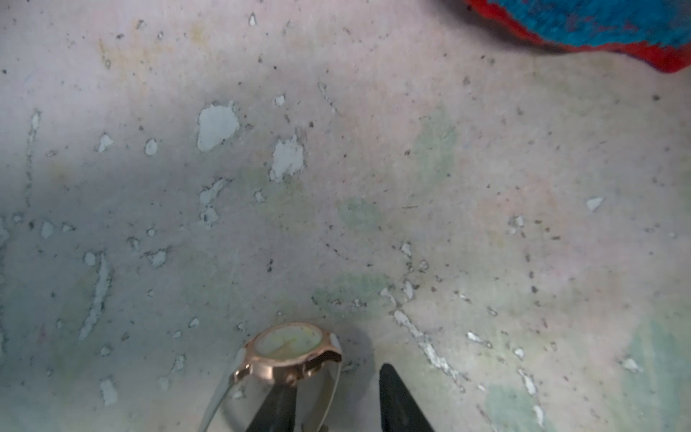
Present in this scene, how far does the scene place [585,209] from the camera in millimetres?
96

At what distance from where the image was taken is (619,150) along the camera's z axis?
0.311 feet

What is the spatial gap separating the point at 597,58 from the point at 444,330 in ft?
0.384

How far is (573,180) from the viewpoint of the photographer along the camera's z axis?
96mm

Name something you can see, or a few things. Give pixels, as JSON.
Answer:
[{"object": "rose-gold watch", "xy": [288, 351]}]

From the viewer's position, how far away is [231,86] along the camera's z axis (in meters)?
0.104

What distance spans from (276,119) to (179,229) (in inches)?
2.41

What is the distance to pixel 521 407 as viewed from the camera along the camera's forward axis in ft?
0.321

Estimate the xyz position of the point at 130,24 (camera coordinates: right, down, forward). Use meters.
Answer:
(-0.091, -0.086, 0.106)

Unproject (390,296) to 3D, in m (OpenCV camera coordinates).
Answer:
(0.022, 0.025, 0.101)

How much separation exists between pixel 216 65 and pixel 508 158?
0.128 meters

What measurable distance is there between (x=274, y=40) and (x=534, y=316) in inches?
5.97

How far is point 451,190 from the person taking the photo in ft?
0.325

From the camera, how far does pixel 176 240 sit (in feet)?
0.348

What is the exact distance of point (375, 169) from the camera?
101mm
